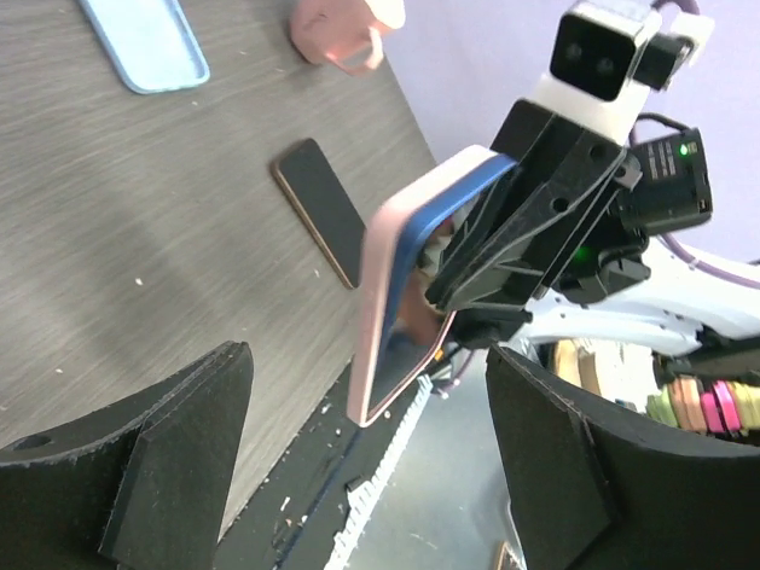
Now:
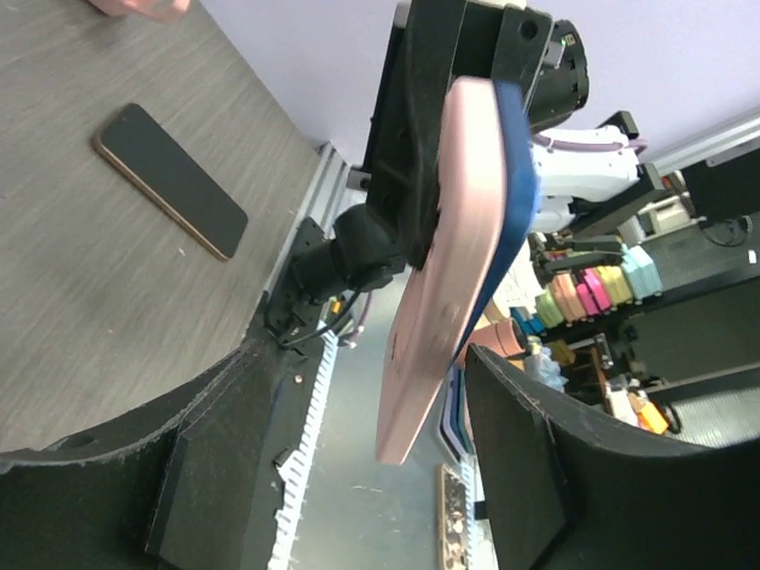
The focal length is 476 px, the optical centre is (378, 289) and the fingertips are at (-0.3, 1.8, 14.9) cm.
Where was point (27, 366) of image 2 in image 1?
[174, 344]
